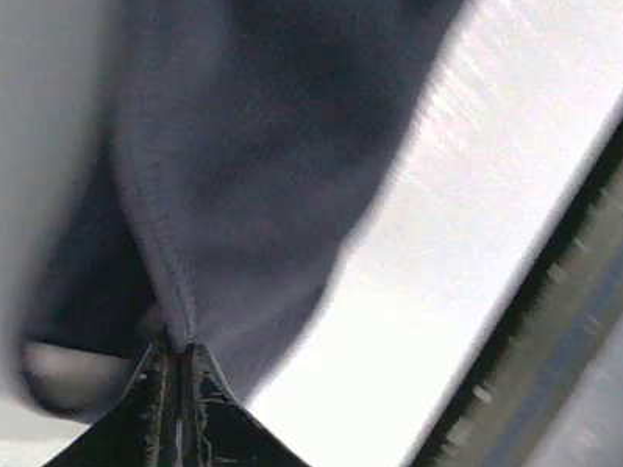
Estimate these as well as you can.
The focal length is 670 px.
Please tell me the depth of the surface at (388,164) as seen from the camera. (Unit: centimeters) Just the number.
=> 24.4
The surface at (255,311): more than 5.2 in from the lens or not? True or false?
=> true
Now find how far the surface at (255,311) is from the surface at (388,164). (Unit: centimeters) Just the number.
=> 7.0
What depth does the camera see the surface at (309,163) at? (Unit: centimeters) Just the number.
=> 21.8
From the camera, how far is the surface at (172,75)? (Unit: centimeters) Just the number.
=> 17.7
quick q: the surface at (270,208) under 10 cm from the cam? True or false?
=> false
